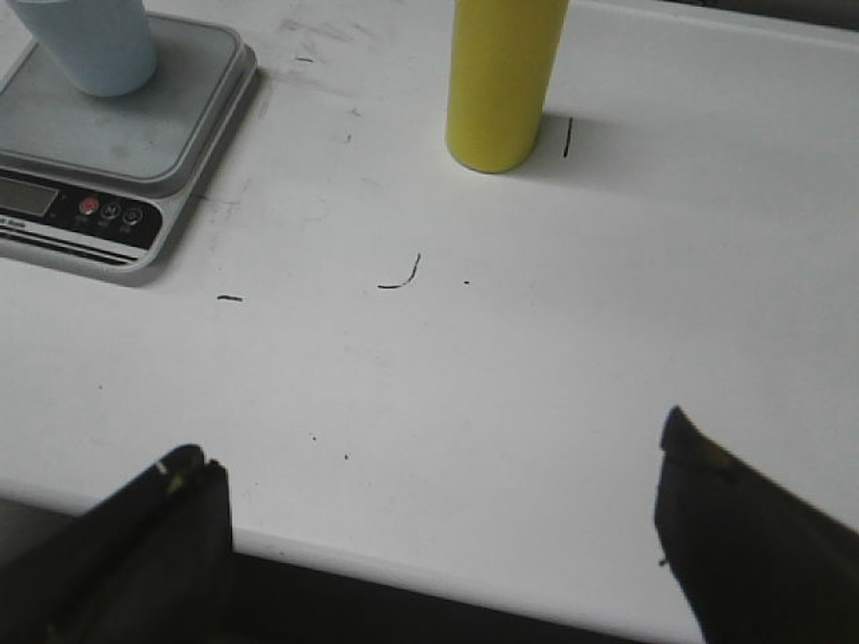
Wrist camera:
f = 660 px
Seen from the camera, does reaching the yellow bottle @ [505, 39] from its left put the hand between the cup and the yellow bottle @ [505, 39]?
yes
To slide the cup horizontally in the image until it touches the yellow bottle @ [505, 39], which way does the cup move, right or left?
right
